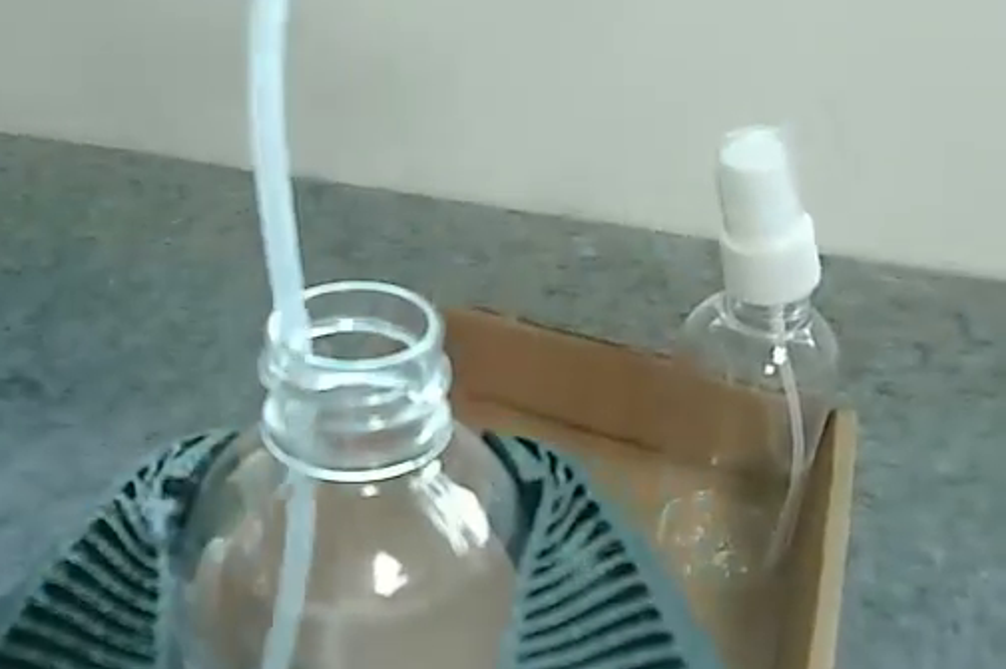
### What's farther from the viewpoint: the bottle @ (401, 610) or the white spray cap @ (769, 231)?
The white spray cap is farther.

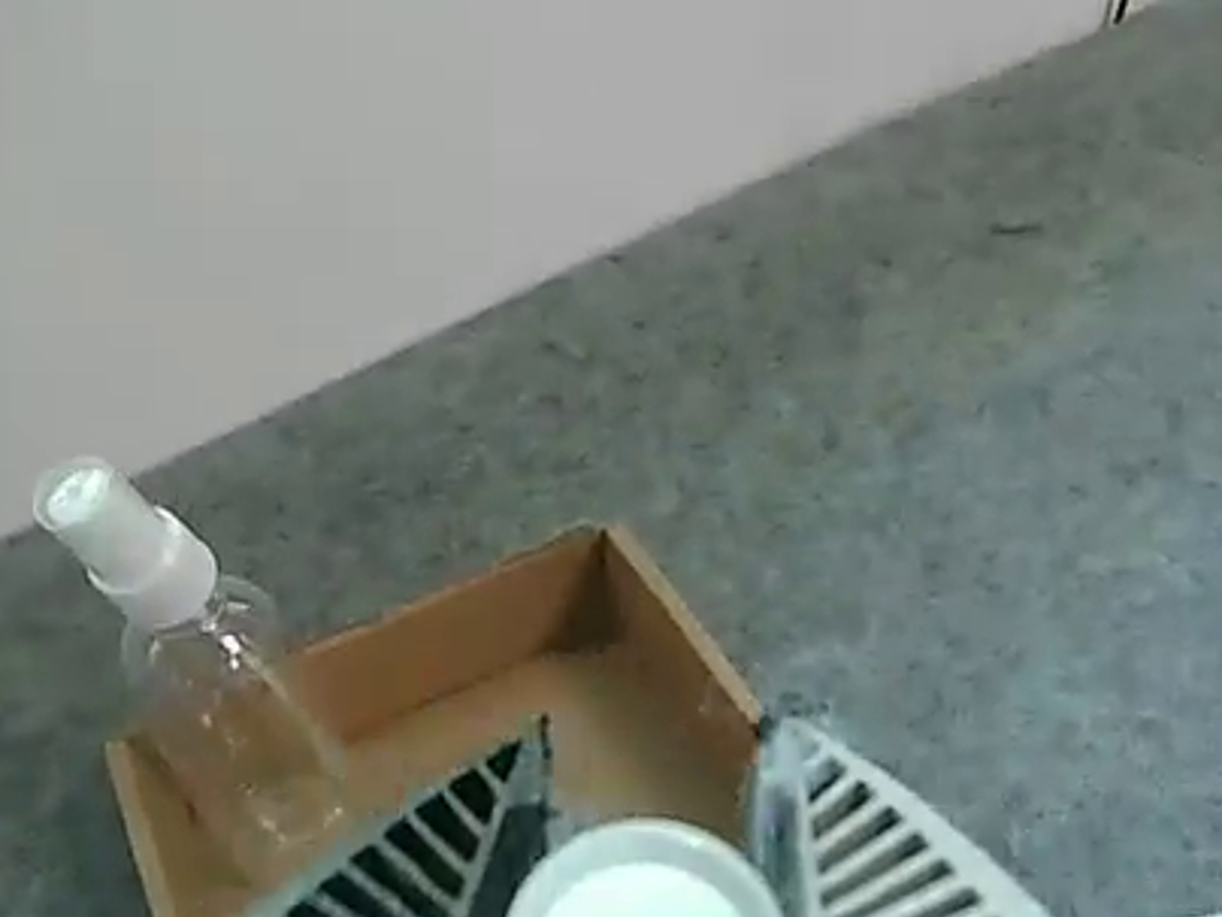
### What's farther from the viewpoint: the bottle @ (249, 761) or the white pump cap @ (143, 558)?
The bottle is farther.

